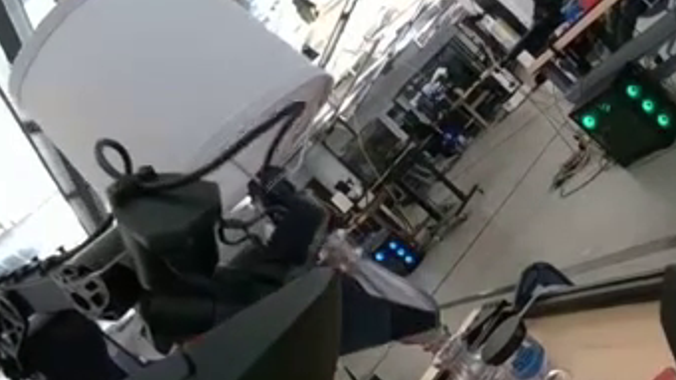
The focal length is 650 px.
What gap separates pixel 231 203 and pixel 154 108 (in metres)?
0.121

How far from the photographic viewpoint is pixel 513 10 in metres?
3.095

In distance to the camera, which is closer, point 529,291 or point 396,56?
point 529,291

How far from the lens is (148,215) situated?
439mm

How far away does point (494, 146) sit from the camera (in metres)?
5.103

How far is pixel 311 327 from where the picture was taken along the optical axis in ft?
0.299

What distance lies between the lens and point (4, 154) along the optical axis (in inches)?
175.28

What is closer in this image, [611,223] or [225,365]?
[225,365]

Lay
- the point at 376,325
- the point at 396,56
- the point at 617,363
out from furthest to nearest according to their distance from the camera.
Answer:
the point at 396,56 → the point at 617,363 → the point at 376,325

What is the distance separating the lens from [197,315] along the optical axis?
0.476m

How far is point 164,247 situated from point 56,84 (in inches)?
10.61

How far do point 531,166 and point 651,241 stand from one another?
2342mm

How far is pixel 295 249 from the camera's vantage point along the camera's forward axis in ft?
1.631

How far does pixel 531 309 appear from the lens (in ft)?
2.396

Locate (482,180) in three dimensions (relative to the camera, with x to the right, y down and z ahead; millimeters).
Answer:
(1192, -81, 5209)

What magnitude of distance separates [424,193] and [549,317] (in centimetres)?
441.8

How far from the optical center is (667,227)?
8.431 feet

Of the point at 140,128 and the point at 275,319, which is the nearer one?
the point at 275,319

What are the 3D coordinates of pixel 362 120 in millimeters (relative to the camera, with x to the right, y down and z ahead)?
(211, -540, 5069)

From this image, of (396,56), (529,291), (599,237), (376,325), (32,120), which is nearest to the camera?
(376,325)

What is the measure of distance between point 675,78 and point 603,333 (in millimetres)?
3868

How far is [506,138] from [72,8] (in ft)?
15.581

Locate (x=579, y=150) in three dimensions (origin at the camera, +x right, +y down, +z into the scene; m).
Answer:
(1.681, -0.277, 4.294)
